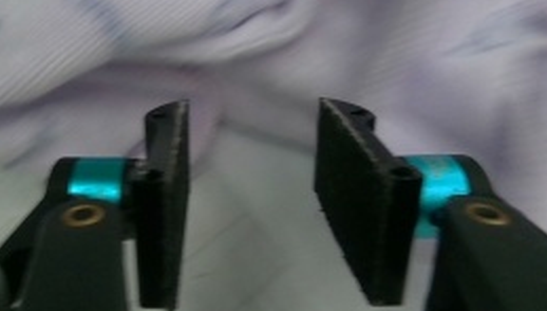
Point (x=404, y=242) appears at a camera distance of 7.8 centimeters.
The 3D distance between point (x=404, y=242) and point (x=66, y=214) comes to 5.3 centimeters.
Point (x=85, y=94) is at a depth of 13.5 centimeters.
